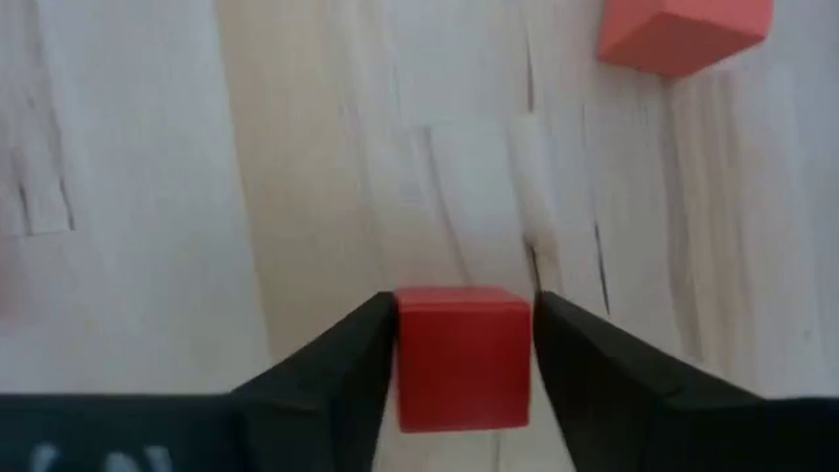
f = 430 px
If a cloth were dragged sideways across the view toward the left, which would be the final one it met, the red cube at pixel (464,325) or the red block at pixel (665,37)? The red cube
In a NumPy image array indexed as img[row, col] with row 0 at the top, is the row index of the red cube at pixel (464,325) larger than that of the red block at pixel (665,37)? Yes
If I nudge the red cube at pixel (464,325) away from the red block at pixel (665,37), which way does it travel in the photo, right or left? Left
